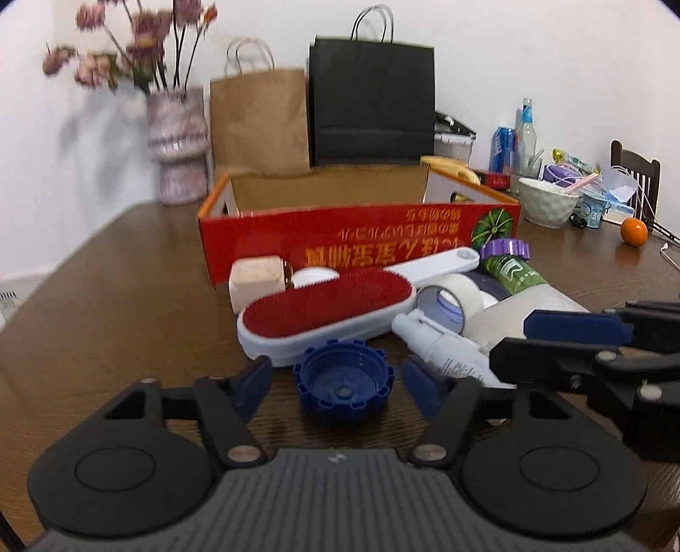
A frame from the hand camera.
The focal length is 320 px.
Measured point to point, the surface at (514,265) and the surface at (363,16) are 65.7 centimetres apart.
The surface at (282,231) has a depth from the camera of 25.7 centimetres.
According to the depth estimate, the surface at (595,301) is 25.8 centimetres from the camera.
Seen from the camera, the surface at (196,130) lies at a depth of 52.4 centimetres.
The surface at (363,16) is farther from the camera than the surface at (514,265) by 26.8 centimetres.
